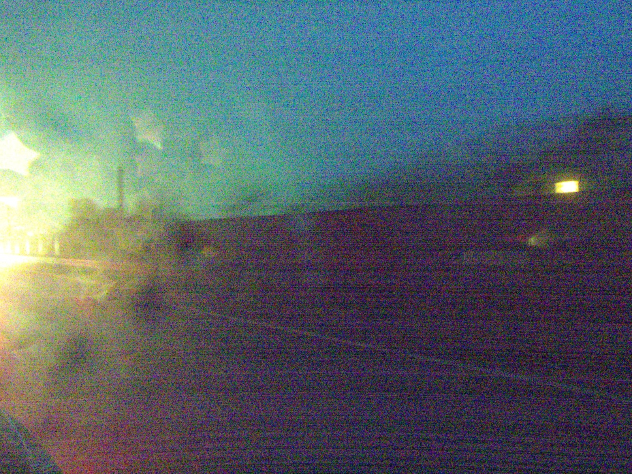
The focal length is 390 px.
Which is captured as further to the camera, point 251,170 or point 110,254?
point 110,254

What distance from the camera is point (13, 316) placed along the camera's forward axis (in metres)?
8.70

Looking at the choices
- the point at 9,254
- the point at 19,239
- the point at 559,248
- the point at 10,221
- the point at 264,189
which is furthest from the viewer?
the point at 10,221

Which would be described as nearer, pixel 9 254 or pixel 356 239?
pixel 356 239

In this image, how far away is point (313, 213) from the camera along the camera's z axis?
367 inches

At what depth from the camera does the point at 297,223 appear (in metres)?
9.74

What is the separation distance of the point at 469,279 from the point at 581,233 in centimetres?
183

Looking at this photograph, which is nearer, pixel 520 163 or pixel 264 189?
pixel 264 189

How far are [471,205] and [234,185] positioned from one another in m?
6.86

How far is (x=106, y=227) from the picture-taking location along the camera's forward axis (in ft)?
55.2

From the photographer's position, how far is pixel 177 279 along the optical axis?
13588 millimetres

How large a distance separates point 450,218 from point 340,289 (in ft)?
7.80

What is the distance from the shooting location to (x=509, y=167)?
35241 millimetres

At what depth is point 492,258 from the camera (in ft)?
21.3

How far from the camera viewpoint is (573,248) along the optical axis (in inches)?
223

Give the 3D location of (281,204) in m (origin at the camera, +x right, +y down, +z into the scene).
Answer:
(-0.90, -0.81, 10.28)

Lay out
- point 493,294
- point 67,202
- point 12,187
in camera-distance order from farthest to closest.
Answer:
point 67,202
point 493,294
point 12,187

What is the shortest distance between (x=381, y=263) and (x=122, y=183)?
30.5 m

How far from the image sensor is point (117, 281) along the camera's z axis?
14.8 meters

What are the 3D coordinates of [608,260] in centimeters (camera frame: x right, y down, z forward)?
(412, 32, 541)

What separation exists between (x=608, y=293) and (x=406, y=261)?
128 inches

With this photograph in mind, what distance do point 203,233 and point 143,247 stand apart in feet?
9.80

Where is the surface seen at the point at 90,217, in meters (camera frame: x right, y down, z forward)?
(-10.90, -0.94, 19.49)
